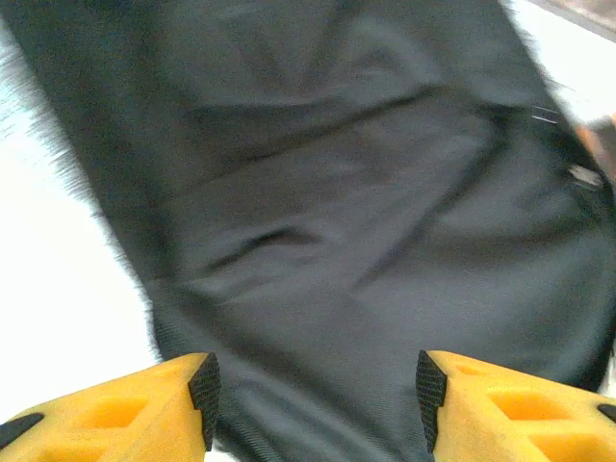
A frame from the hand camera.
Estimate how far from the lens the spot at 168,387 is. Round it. Looks like 3 inches.
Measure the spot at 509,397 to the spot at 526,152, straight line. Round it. Estimated: 9 inches.
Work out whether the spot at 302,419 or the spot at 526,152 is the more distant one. It would be the spot at 526,152.
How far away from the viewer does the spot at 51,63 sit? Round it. The camera is 9 inches from the spot at 51,63.
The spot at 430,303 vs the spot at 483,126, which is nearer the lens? That would be the spot at 430,303.
